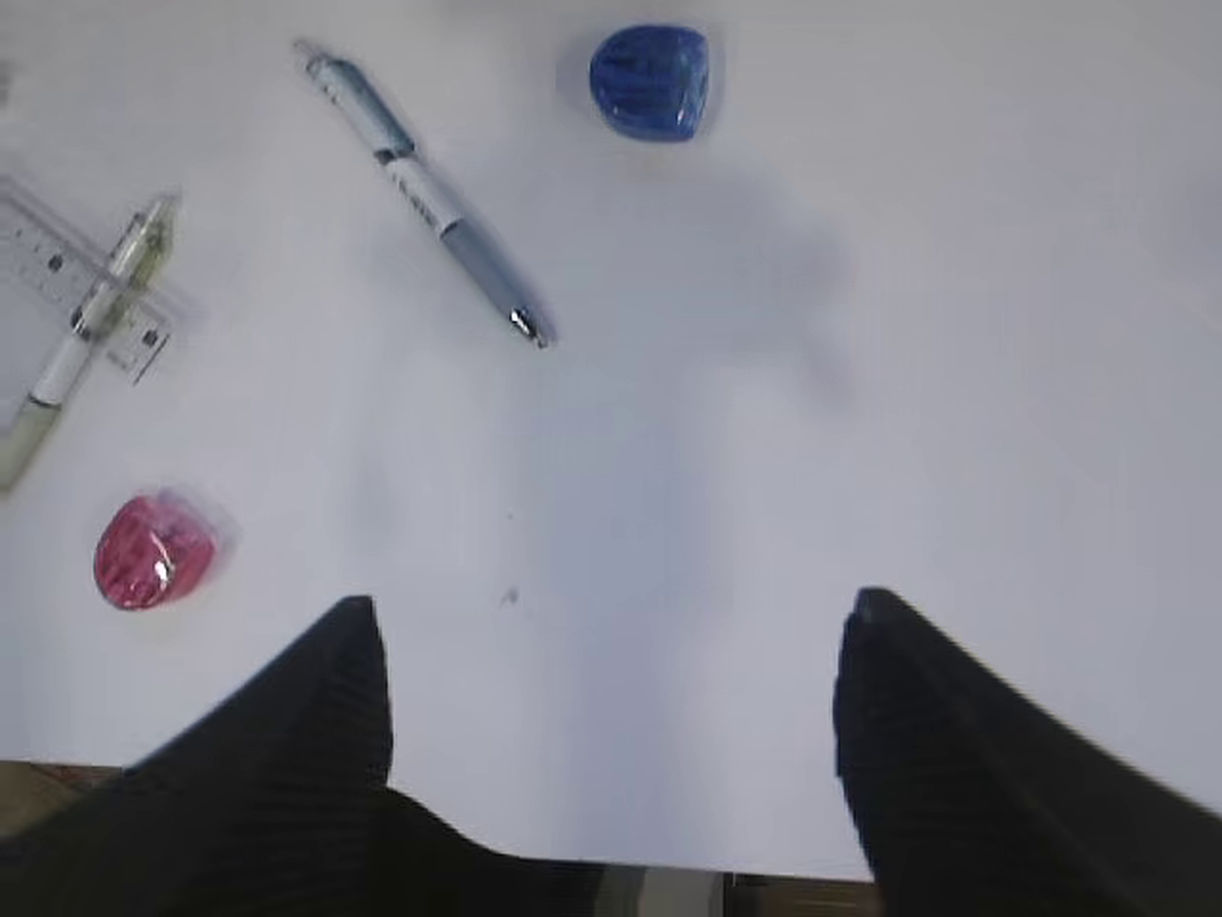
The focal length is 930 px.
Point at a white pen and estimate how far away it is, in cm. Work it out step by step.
Position in the image: (333, 75)
Edge pixels: (310, 44), (546, 339)
Span in the image = √((546 − 310)² + (339 − 44)²) = 378 px
Actual span ≈ 14.7 cm
Depth = focal length × actual span ÷ span in the image = 930 × 14.7 ÷ 378 = 36.2 cm
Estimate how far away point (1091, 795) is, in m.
0.074
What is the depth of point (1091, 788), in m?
0.075
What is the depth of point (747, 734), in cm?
33.8
